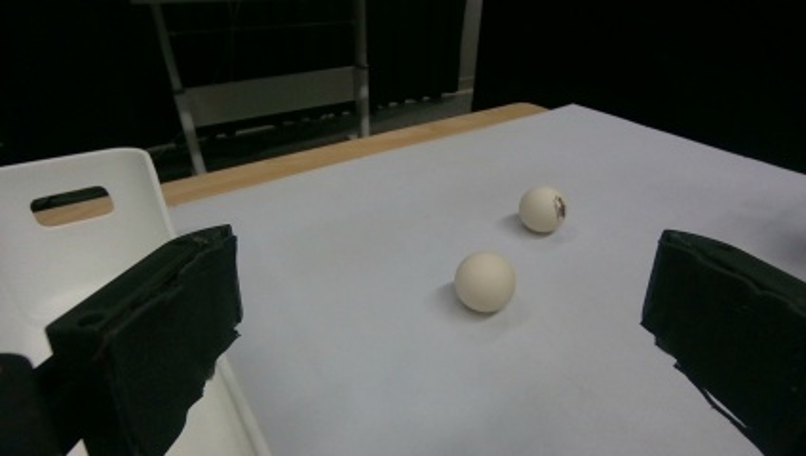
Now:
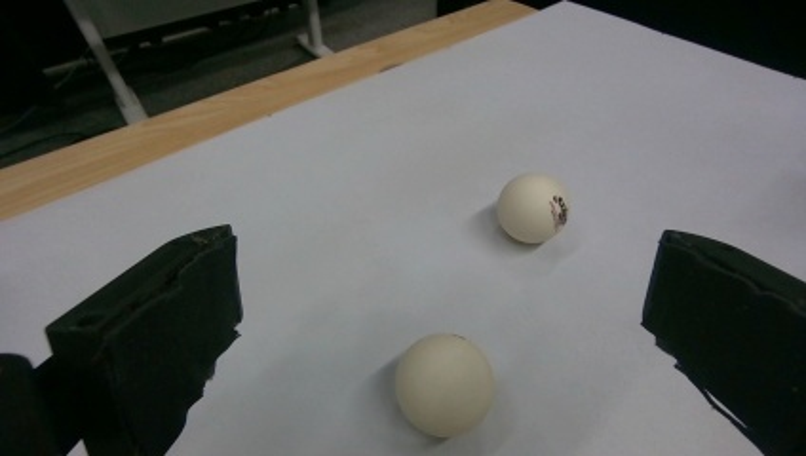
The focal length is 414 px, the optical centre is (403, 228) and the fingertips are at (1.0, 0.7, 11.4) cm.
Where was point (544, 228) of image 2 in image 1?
[549, 218]
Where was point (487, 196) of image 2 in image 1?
[510, 208]
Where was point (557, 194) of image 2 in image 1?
[558, 195]
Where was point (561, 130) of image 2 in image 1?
[566, 177]
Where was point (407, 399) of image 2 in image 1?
[463, 286]
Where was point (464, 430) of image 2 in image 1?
[497, 307]
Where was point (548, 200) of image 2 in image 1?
[551, 199]
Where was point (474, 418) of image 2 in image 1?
[503, 299]
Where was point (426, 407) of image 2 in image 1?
[475, 289]
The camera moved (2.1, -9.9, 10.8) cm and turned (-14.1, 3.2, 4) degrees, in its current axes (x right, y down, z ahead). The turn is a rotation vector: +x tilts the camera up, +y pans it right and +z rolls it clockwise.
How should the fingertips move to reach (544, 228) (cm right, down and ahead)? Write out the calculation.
Match in image 1: (549, 218)
Lens distortion: small
Without the rotation = (549, 218) rotated by (14.1, -3.2, -4) degrees = (524, 105)
Parallax in y = 105 - 228 = -123 px
Pixels from centre = 105 - 228 = -123 px
Depth = (focal length · move down - pixels from centre · move ahead) / parallax = (414 · (-9.9) - (-123) · 10.8) / (-123) = (-4098.6 - (-1328.4)) / (-123) = -2770.2 / (-123) = 22.5 cm
Right of the camera = (x - centre x) · depth / focal length = (544 - 403) · 22.5 / 414 = 7.7 cm
Down from the camera = (y - centre y) · depth / focal length = (228 - 228) · 22.5 / 414 = 0.0 cm
Offset = (right, down, depth) - fingertips = (7.7, 0.0, 22.5) - (1.0, 0.7, 11.4) = (6.7, -0.7, 11.1) cm
Between the fingers? no
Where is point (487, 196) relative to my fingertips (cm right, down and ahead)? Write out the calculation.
Match in image 1: (510, 208)
Lens distortion: small
Without the rotation = (510, 208) rotated by (14.1, -3.2, -4) degrees = (484, 96)
Parallax in y = 96 - 196 = -100 px
Pixels from centre = 96 - 228 = -132 px
Depth = (focal length · move down - pixels from centre · move ahead) / parallax = (414 · (-9.9) - (-132) · 10.8) / (-100) = (-4098.6 - (-1425.6)) / (-100) = -2673 / (-100) = 26.7 cm
Right of the camera = (x - centre x) · depth / focal length = (487 - 403) · 26.7 / 414 = 5.4 cm
Down from the camera = (y - centre y) · depth / focal length = (196 - 228) · 26.7 / 414 = -2.1 cm
Offset = (right, down, depth) - fingertips = (5.4, -2.1, 26.7) - (1.0, 0.7, 11.4) = (4.4, -2.8, 15.3) cm
Between the fingers? no
